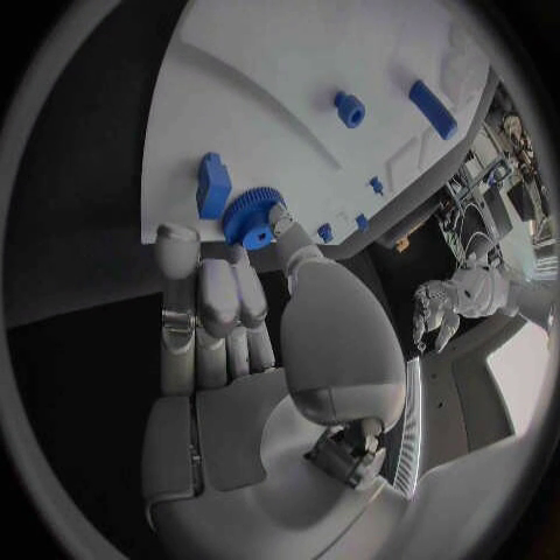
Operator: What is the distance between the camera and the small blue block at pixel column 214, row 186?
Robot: 2.5 in
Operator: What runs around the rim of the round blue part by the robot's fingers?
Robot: A row of teeth
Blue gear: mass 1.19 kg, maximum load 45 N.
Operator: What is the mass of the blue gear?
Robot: 1.19 kg
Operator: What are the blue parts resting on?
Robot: A white tabletop or tray
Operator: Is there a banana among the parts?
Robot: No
